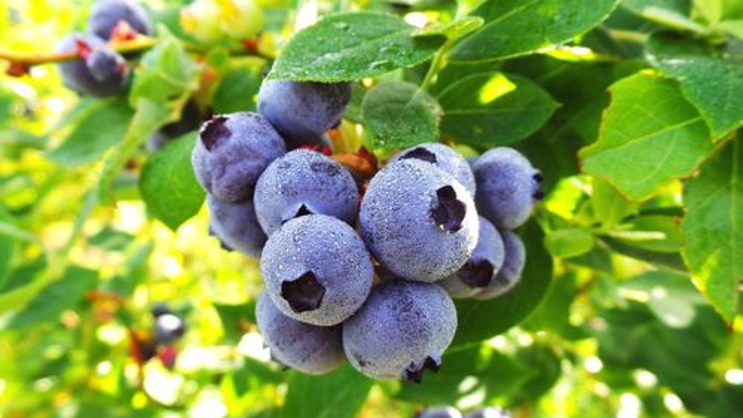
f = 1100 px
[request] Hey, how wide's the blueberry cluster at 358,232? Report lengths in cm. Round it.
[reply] ~5cm.
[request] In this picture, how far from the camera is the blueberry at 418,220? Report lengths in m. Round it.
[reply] ~0.14m.
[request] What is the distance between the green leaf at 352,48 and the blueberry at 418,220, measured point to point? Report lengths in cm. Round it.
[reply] ~3cm.
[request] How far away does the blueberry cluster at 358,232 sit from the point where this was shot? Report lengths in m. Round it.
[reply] ~0.15m.
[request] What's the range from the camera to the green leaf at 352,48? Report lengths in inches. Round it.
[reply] ~6in.
